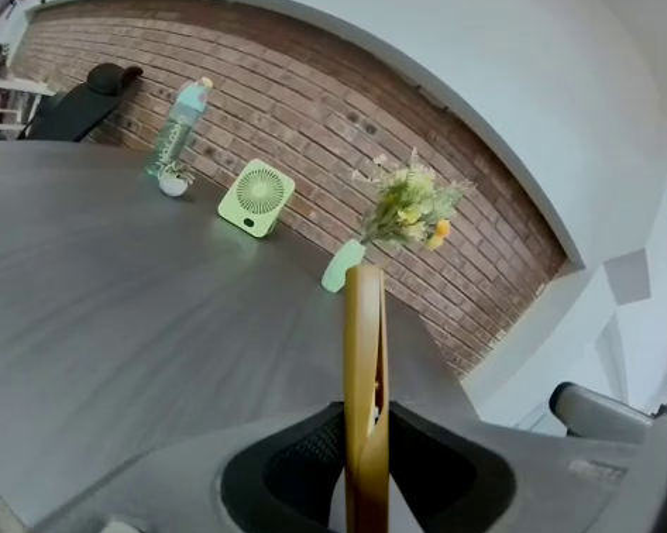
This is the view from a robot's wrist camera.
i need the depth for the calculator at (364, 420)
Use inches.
3.3in or so.
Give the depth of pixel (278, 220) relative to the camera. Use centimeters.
Pixel (278, 220) sits about 77.0cm away.
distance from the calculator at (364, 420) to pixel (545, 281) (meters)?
Somewhere around 1.199m.
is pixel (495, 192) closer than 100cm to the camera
Yes
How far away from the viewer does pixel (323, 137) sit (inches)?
It's roughly 27.6in from the lens.
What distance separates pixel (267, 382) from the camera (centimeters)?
19.2cm or so.
